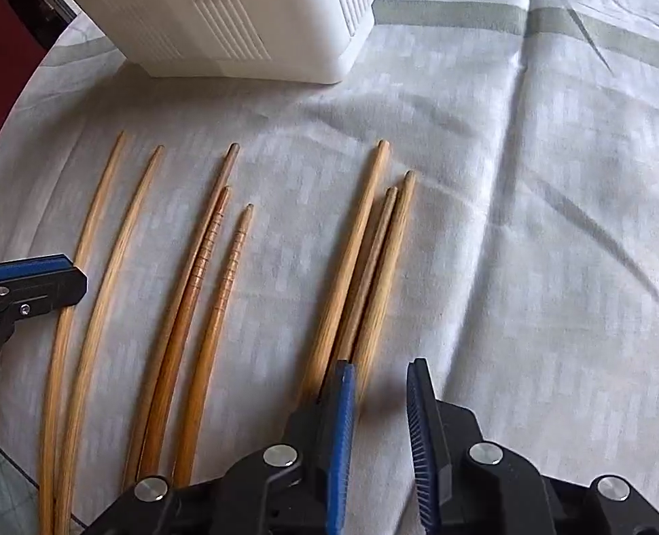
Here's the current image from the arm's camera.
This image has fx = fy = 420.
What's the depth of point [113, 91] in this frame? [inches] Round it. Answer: 9 in
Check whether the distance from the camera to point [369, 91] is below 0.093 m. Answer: no
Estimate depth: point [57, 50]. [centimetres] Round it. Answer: 28 cm
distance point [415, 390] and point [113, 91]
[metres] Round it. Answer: 0.25 m
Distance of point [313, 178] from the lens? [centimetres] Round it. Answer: 16 cm
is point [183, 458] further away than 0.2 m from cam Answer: no
